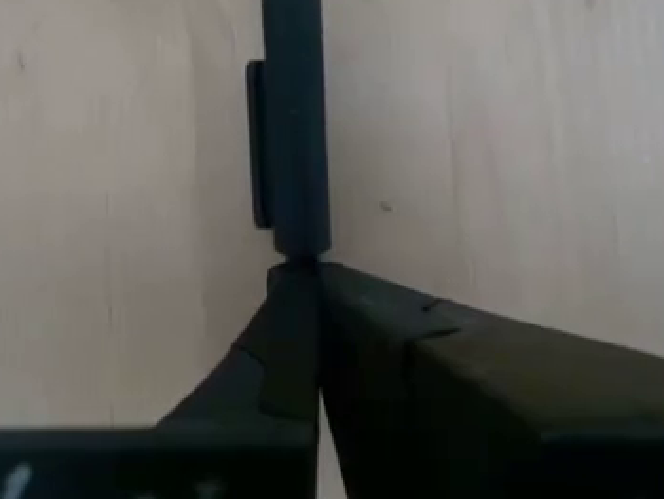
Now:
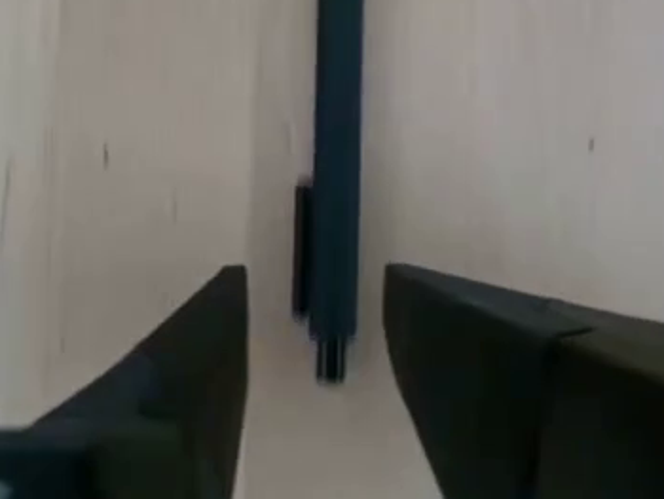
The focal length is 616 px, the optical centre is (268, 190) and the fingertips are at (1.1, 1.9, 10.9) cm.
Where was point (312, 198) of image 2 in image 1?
[264, 76]
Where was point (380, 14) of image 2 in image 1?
out of view
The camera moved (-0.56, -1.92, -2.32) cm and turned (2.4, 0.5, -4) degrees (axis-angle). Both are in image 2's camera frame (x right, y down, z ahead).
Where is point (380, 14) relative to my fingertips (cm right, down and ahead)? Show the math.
Match in image 1: out of view, so can't triangulate
Estimated depth ≈ 13.5 cm
Right of the camera = (x - centre x) · depth / focal length = (380 - 268) · 13.5 / 616 = 2.5 cm
Down from the camera = (y - centre y) · depth / focal length = (14 - 190) · 13.5 / 616 = -3.9 cm
Offset = (right, down, depth) - fingertips = (2.5, -3.9, 13.5) - (1.1, 1.9, 10.9) = (1.4, -5.8, 2.6) cm
Would the fingertips close on that exact spot? no
